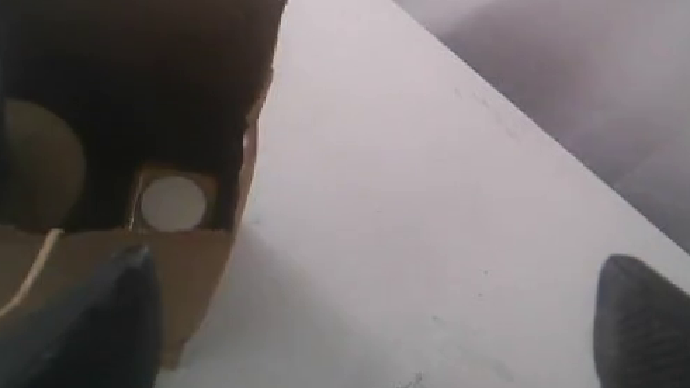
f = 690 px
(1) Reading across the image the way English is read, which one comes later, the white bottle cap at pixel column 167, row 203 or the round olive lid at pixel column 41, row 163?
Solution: the white bottle cap
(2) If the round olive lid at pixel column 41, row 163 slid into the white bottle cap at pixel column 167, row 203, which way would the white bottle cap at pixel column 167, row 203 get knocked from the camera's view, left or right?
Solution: right
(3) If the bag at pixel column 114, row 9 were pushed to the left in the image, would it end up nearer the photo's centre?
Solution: no
